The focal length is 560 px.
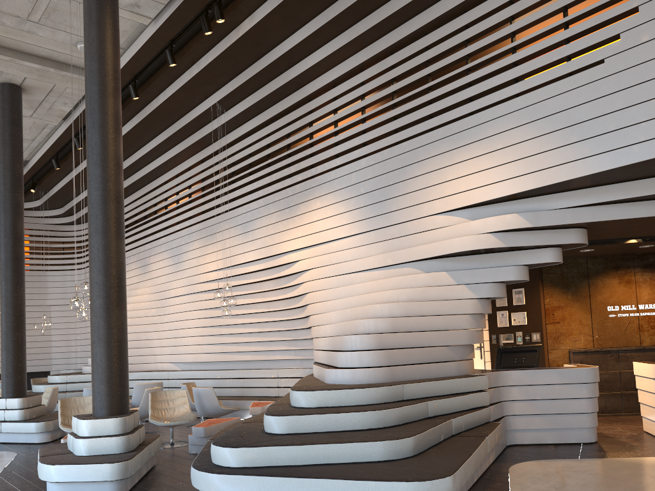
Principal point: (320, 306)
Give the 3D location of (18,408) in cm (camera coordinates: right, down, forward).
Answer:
(-486, 165, 907)

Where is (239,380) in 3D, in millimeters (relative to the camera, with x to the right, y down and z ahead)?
(-1607, 1466, 11133)

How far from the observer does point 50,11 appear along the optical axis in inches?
309

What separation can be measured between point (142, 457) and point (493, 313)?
629cm

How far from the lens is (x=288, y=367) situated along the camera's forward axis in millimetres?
10609

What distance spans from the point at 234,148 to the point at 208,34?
2620 millimetres

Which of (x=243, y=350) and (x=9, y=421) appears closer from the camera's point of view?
(x=9, y=421)

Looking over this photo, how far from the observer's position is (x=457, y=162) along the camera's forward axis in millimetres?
6713

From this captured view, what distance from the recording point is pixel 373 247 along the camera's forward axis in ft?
25.5

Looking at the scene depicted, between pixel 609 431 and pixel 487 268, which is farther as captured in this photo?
pixel 609 431

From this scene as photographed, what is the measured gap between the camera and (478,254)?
686cm

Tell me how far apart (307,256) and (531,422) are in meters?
4.08

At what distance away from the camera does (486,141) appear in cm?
641

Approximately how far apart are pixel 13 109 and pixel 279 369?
6431mm

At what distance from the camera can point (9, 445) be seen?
8.85 m

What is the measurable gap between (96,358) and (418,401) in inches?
133

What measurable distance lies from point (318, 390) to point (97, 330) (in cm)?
243

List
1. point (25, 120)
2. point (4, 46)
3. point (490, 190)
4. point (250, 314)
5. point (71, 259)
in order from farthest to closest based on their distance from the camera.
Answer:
point (71, 259) > point (25, 120) > point (250, 314) > point (4, 46) > point (490, 190)

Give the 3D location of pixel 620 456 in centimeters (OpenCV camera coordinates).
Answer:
(320, 161, 603)

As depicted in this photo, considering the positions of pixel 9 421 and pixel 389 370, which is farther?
pixel 9 421

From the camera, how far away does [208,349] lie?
11.5 m

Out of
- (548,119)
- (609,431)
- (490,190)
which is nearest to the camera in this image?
(548,119)

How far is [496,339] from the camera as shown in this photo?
9.57 meters
